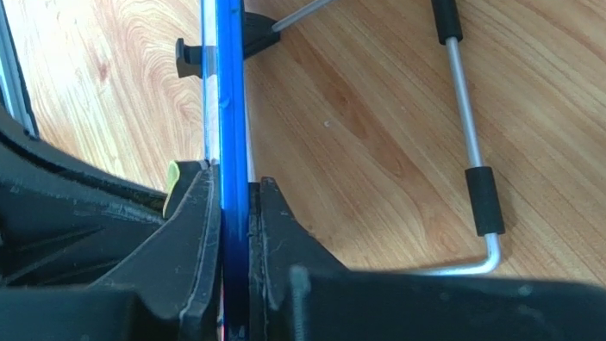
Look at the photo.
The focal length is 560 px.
Depth to pixel (71, 272), please.
A: 71.7 cm
B: 40.7 cm
C: 23.1 cm
D: 126.3 cm
C
Depth reading at pixel (315, 156)?
A: 59.9 cm
B: 29.6 cm
B
please estimate depth for pixel (298, 36)
A: 17.5 cm
B: 31.3 cm
B
I'm checking: pixel (140, 191) further than 16 cm from the camera?
A: No
B: Yes
B
how far away is pixel (429, 150) from the camera in this shot
A: 13.7 cm
B: 25.5 cm
B
Give me the range from the camera to pixel (487, 250).
A: 10.9 cm
B: 23.3 cm
C: 49.7 cm
D: 106.0 cm
B
Need depth of pixel (138, 193) from the camera.
A: 24.7 cm
B: 87.3 cm
C: 46.4 cm
D: 164.1 cm
A
